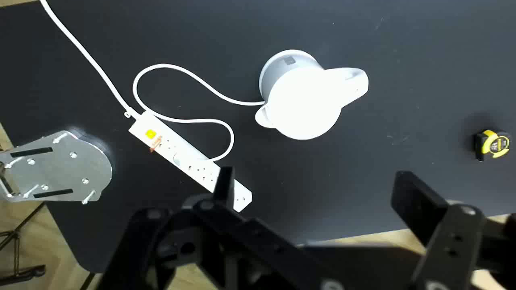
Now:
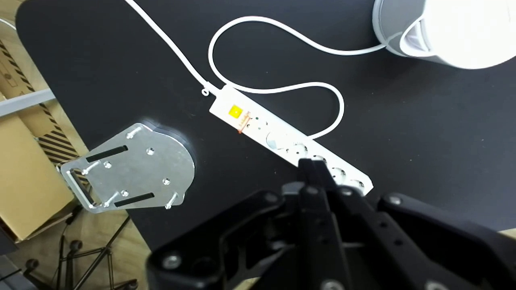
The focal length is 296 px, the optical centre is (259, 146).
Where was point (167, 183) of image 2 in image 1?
[86, 182]
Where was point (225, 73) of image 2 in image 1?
[146, 101]
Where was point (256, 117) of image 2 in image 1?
[167, 140]
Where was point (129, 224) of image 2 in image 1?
[43, 209]
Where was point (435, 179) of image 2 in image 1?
[297, 199]
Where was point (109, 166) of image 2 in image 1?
[32, 162]
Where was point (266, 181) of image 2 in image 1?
[172, 188]
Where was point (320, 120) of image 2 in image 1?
[217, 147]
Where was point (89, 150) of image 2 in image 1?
[14, 146]
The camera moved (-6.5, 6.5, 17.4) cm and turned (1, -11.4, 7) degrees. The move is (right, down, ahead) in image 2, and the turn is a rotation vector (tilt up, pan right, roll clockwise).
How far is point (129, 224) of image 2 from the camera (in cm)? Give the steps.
Match in image 1: (43, 209)
Lens distortion: small
Corrected for the turn = (43, 209) rotated by (-1, 11.4, -7) degrees = (130, 227)
Disparity in y = 227 - 224 = 3 px, too small to triangulate
Estimated depth ≈ 163.9 cm
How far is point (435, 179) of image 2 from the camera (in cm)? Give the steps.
Match in image 1: (297, 199)
Lens distortion: small
Corrected for the turn = (297, 199) rotated by (-1, 11.4, -7) degrees = (366, 198)
Disparity in x = 366 - 435 = -69 px
Pixels from centre = 366 - 259 = 107 px
Depth = (focal length * move right - pixels from centre * move ahead) / disparity = (296 * (-6.5) - 107 * 17.4) / (-69) = (-1924 - 1861.8) / (-69) = -3785.8 / (-69) = 54.9 cm
